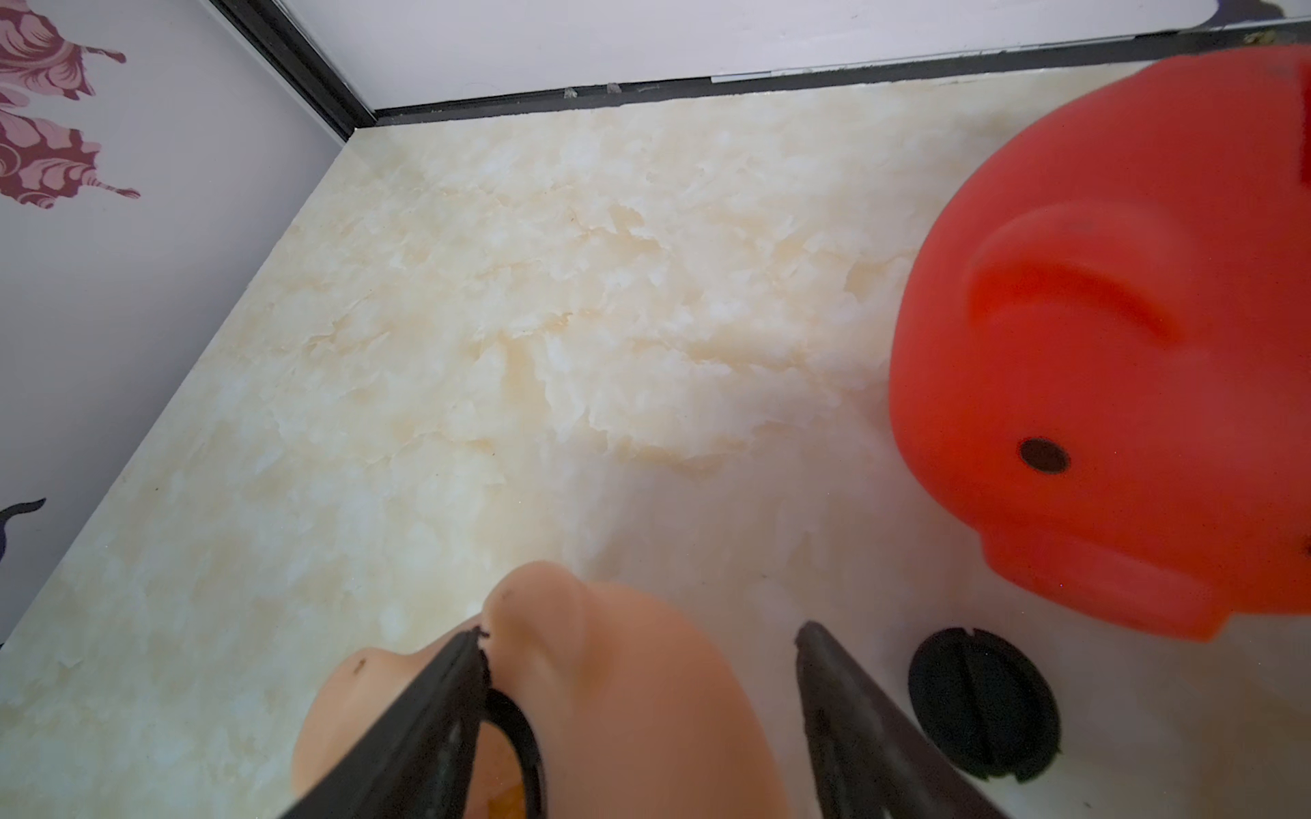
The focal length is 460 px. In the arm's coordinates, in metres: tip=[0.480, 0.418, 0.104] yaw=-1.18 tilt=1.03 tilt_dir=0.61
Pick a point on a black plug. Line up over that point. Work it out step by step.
Black plug: pixel (982, 702)
Spot straight below the gripper: (641, 655)
Gap right in the picture ~ 0.076 m
Gap up in the picture ~ -0.009 m
Picture right, in the arm's axes = (cos(yaw), sin(yaw)) = (cos(-1.18), sin(-1.18)) = (0.381, -0.925)
Picture up, in the arm's axes = (-sin(yaw), cos(yaw)) = (0.925, 0.381)
Move = gap right * picture right + gap up * picture up = 0.076 * (0.381, -0.925) + (-0.009) * (0.925, 0.381) = (0.021, -0.074) m
New position = tip + move = (0.480, 0.418) + (0.021, -0.074) = (0.501, 0.344) m
Length of the move = sqrt(0.021**2 + (-0.074)**2) = 0.077 m
Lined up to begin with (within 0.02 m)? 0.077 >= 0.02, so no
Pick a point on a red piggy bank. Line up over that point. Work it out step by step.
Red piggy bank: pixel (1106, 398)
Spot straight below the gripper: (641, 655)
Gap right in the picture ~ 0.091 m
Gap up in the picture ~ 0.036 m
Picture right, in the arm's axes = (cos(yaw), sin(yaw)) = (cos(-1.18), sin(-1.18)) = (0.381, -0.925)
Picture up, in the arm's axes = (-sin(yaw), cos(yaw)) = (0.925, 0.381)
Move = gap right * picture right + gap up * picture up = 0.091 * (0.381, -0.925) + 0.036 * (0.925, 0.381) = (0.068, -0.070) m
New position = tip + move = (0.480, 0.418) + (0.068, -0.070) = (0.548, 0.348) m
Length of the move = sqrt(0.068**2 + (-0.070)**2) = 0.098 m
Lined up to begin with (within 0.02 m)? 0.098 >= 0.02, so no
